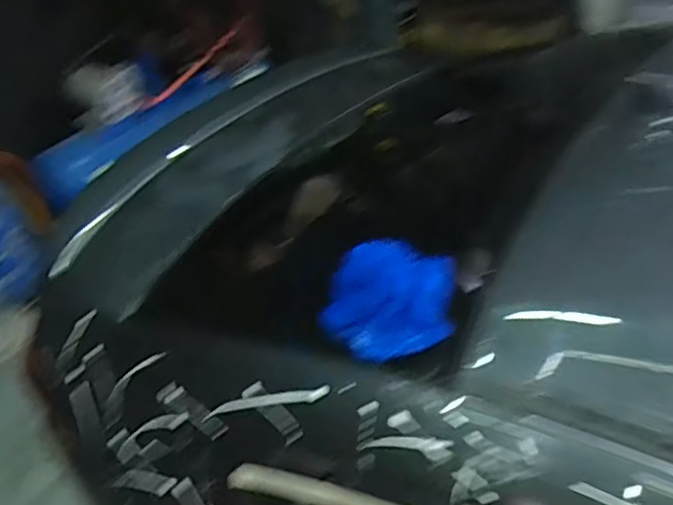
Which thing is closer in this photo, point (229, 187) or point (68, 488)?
point (229, 187)

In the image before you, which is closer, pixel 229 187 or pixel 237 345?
pixel 237 345

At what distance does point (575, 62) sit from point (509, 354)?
1.738 metres

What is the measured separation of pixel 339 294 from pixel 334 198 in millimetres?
1534

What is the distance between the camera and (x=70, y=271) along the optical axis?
1.123m

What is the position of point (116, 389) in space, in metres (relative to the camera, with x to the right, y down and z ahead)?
(-0.347, 0.216, 0.935)

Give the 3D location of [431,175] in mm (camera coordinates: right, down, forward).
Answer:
(380, -307, 2278)

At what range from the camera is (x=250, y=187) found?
139.5cm

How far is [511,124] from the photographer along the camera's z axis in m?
2.150

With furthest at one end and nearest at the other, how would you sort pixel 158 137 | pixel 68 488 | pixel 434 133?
pixel 434 133
pixel 68 488
pixel 158 137

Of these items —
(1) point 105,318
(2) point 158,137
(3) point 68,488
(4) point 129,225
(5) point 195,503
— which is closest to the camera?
(5) point 195,503

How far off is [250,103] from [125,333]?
2.584 feet

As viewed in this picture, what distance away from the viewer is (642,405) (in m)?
0.512

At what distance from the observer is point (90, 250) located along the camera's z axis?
1.173 metres

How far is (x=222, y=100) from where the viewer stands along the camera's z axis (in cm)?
153.4

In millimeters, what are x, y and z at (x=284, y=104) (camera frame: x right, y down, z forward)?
(-140, -401, 1560)

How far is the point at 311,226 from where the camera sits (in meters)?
2.224

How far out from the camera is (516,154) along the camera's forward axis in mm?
2180

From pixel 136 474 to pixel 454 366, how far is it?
0.577 metres

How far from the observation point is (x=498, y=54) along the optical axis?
6.736ft

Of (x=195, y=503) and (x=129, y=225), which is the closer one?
(x=195, y=503)

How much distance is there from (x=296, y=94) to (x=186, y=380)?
0.976 m

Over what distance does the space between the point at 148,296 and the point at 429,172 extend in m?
1.461
